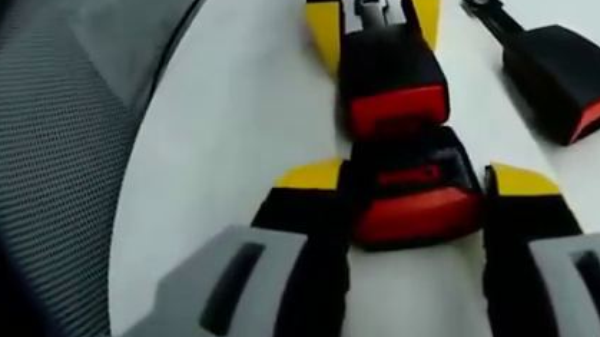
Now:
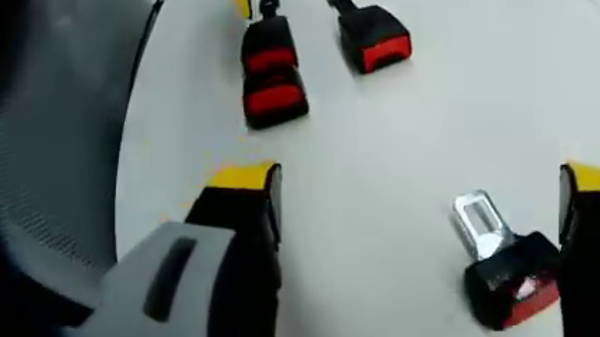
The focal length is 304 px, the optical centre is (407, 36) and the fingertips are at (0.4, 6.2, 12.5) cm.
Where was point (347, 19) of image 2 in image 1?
[523, 46]
